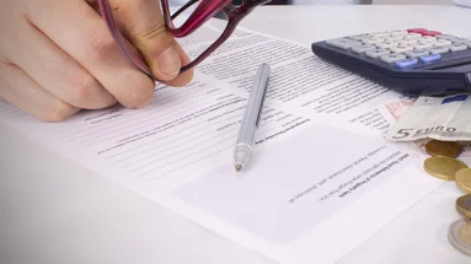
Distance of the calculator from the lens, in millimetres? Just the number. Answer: 348
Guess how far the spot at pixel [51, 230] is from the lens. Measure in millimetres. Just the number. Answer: 213
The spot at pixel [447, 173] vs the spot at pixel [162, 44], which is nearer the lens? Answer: spot at pixel [447, 173]
